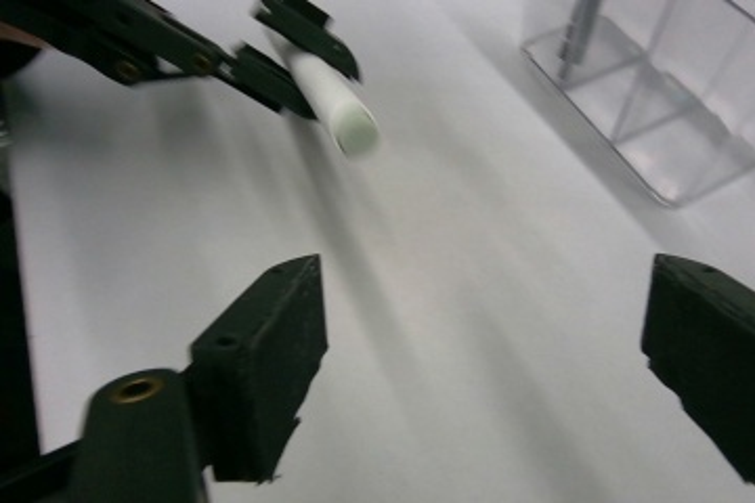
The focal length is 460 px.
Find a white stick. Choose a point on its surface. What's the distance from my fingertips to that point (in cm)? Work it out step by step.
Where the fingertips would meet: pixel (479, 277), depth: about 11.2 cm
White stick: pixel (347, 120), depth: about 11.8 cm
Forward = object depth - fingertip depth = 11.8 - 11.2 = 0.6 cm
Right of the fingertips: about -3.4 cm
Down from the fingertips: about -4.0 cm
Straight-line distance = sqrt(forward^2 + right^2 + down^2) = sqrt(0.6^2 + (-3.4)^2 + (-4.0)^2) = 5.3 cm
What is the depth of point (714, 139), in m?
0.169
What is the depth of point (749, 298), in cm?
7.3
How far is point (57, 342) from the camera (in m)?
0.184
